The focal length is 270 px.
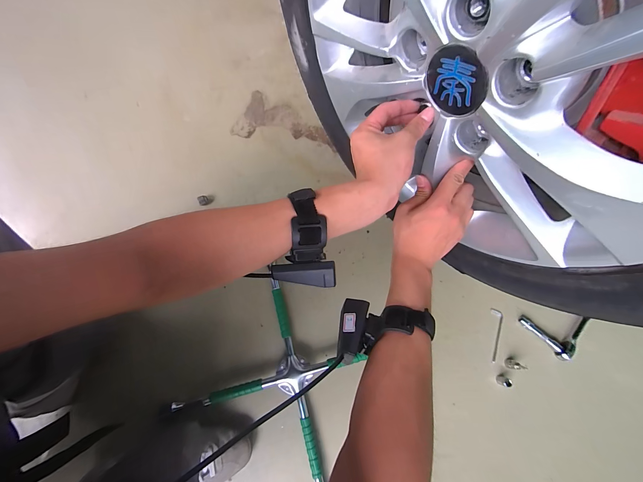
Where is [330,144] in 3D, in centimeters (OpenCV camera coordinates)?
(2.2, -24.4, 68.5)

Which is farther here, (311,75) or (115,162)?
(115,162)

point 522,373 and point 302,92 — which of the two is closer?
point 522,373

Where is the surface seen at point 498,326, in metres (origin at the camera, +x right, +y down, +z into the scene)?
(0.377, 0.182, 0.576)

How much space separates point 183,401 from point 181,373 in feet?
0.167

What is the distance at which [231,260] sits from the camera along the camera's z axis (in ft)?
0.841

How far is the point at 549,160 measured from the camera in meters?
0.224

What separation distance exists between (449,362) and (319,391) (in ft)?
0.926

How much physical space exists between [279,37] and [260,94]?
0.190 metres

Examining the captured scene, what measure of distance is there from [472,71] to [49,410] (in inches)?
30.73

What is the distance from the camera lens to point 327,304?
1.895 feet

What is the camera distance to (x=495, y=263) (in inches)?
14.18

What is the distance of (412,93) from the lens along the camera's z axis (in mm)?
306

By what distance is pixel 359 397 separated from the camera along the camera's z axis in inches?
10.49

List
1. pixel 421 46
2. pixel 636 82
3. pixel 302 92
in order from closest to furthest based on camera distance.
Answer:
pixel 636 82, pixel 421 46, pixel 302 92

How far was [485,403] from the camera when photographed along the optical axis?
534 millimetres

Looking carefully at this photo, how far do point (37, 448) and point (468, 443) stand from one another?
2.217ft

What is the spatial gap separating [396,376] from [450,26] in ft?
1.041

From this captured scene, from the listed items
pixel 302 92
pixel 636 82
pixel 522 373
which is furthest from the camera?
pixel 302 92

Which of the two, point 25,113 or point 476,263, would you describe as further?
point 25,113

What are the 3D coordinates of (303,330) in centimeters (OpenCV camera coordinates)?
(-3.9, 18.9, 57.3)

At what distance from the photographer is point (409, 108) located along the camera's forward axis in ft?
1.044

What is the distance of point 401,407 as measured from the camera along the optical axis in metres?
0.236
